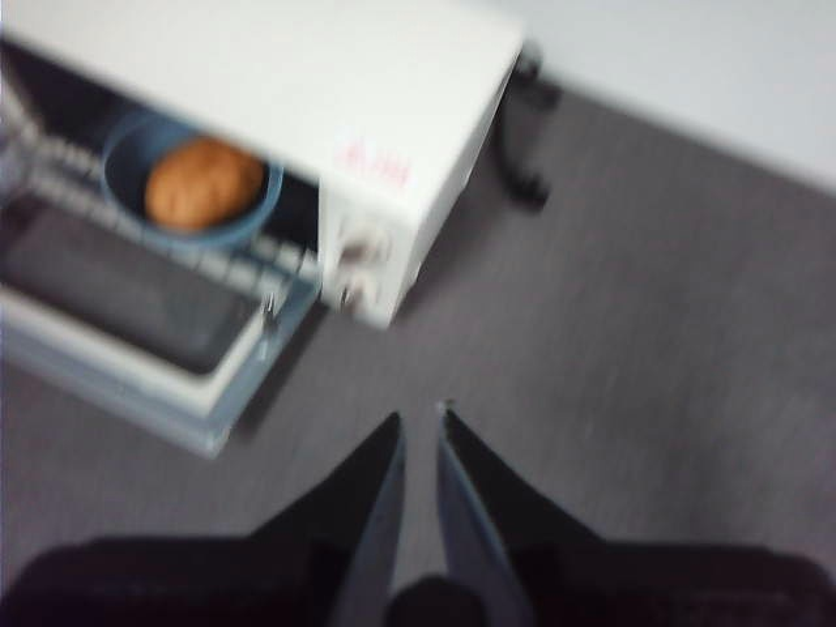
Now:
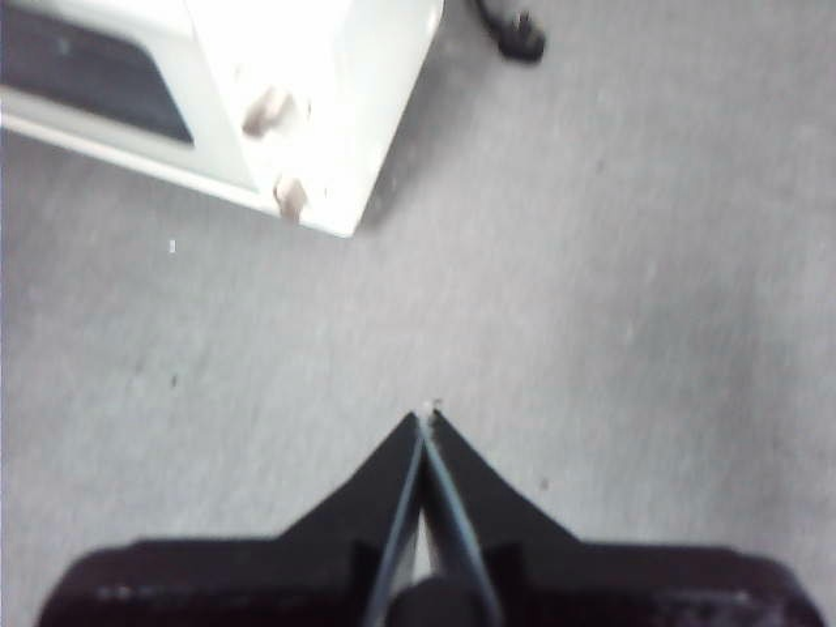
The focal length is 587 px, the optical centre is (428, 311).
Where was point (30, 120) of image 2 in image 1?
hidden
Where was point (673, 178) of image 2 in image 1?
[635, 310]
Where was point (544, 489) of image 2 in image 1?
hidden
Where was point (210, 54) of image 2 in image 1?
[330, 206]
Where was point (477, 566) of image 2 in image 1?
on the gripper
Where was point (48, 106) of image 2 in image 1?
hidden
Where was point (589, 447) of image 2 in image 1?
hidden
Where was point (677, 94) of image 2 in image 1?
[645, 244]
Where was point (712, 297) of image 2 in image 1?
[655, 408]
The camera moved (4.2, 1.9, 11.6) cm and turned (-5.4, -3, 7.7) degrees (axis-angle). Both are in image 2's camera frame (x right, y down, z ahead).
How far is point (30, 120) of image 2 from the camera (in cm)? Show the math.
Same point in image 1: hidden, so can't triangulate
Depth ≈ 40.0 cm
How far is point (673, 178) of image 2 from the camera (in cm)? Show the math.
Same point in image 1: (635, 310)
Lens distortion: small
With the camera's turn undone = (635, 310) rotated by (5.4, 3, -7.7) degrees = (666, 223)
Parallax in y = 223 - 178 = 45 px
Pixels from centre = 223 - 311 = -88 px
Depth = (focal length × move down - pixels from centre × move ahead) / parallax = (587 × 1.9 - (-88) × 11.6) / 45 = (1115.3 - (-1020.8)) / 45 = 2136.1 / 45 = 47.5 cm
